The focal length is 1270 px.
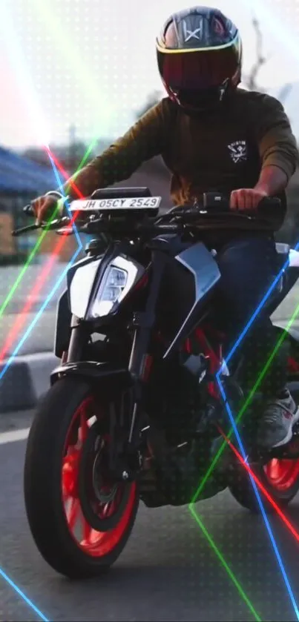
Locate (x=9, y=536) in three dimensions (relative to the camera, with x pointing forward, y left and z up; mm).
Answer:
(4250, 470, -756)

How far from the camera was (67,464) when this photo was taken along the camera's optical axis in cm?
352

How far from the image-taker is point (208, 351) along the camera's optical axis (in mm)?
3896

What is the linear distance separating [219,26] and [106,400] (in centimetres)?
129

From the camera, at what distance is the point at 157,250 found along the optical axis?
12.2 ft

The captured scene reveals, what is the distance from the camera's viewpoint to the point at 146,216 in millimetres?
3684

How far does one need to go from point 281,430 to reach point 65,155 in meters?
7.63

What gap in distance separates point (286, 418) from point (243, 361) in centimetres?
29

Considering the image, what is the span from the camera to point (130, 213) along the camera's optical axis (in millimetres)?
3656

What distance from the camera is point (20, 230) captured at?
4113mm

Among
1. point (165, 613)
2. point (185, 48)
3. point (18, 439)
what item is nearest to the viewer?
point (165, 613)

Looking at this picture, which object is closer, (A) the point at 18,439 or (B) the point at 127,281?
(B) the point at 127,281

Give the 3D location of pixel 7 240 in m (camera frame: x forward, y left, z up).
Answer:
(11.37, 1.28, 0.63)

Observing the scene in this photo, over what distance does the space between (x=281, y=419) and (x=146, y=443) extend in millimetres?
697

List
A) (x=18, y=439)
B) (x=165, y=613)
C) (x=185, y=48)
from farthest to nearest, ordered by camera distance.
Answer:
1. (x=18, y=439)
2. (x=185, y=48)
3. (x=165, y=613)

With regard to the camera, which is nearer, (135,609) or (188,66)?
(135,609)

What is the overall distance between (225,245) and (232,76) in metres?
0.56

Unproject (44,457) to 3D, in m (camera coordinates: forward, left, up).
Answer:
(3.41, 0.28, -0.39)

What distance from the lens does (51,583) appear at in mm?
3629

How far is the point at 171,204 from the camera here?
15.6 feet

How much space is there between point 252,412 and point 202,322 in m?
0.41

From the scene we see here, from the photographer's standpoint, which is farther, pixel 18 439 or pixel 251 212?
pixel 18 439

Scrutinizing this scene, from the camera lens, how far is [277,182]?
4.05 meters
